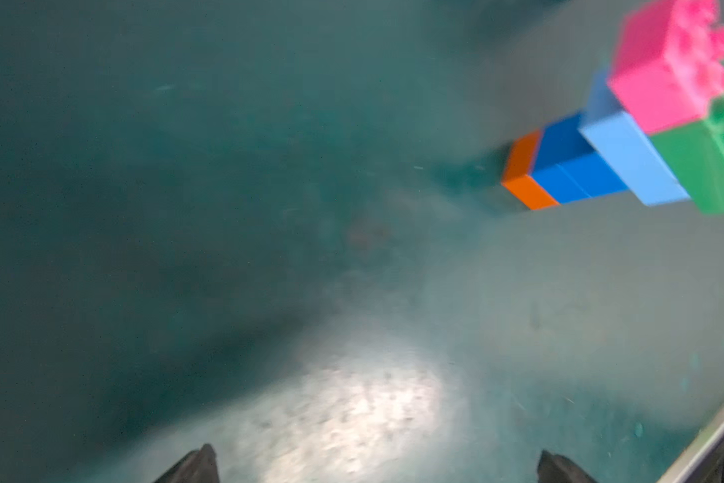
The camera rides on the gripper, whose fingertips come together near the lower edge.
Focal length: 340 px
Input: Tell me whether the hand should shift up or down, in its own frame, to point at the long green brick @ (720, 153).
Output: Up
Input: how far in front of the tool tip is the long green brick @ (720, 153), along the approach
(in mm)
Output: 65 millimeters
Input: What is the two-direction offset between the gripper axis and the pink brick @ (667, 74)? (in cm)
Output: 9.5 centimeters right, 9.6 centimeters up
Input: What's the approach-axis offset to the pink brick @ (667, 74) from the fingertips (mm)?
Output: 65 millimeters
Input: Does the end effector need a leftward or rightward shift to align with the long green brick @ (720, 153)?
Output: Right
